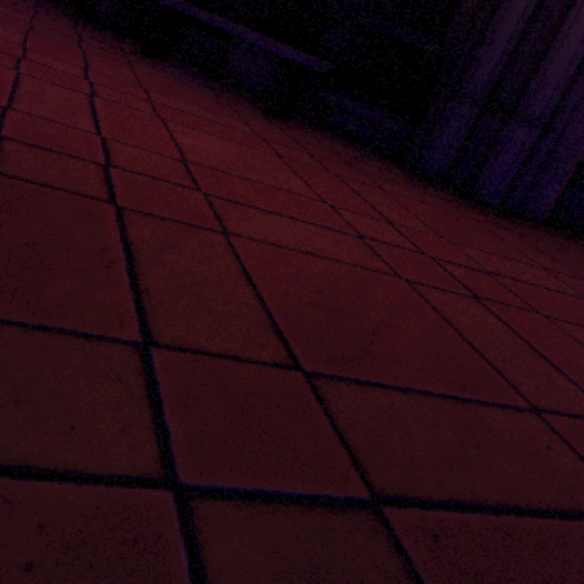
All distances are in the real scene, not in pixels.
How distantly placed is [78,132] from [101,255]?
1.29m

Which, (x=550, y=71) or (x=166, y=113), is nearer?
(x=166, y=113)

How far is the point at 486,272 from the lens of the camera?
3541 mm

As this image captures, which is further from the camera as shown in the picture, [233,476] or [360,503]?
[360,503]

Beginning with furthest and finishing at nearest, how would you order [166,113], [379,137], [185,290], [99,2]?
1. [99,2]
2. [379,137]
3. [166,113]
4. [185,290]

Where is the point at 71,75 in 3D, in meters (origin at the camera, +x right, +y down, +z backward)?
(-1.48, -1.45, -3.86)

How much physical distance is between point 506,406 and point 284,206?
4.92ft

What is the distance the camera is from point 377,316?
7.38 feet

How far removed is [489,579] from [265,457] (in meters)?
0.49

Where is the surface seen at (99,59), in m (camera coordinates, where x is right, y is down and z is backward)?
(-1.62, -1.95, -4.84)

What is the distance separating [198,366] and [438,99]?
5.32 meters

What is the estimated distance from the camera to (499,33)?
5743 mm

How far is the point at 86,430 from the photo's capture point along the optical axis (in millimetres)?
1126

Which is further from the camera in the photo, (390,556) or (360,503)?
(360,503)

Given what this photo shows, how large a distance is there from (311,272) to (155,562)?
153 centimetres

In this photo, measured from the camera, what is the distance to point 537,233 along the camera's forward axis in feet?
18.9

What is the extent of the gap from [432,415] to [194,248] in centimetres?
95

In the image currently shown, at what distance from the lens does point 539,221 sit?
21.1ft

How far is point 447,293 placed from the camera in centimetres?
287

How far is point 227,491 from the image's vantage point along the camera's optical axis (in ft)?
3.78

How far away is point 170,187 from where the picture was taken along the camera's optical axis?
8.53ft

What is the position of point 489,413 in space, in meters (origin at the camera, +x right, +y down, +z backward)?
(0.58, 0.36, -1.93)

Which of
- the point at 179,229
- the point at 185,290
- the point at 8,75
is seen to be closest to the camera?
the point at 185,290
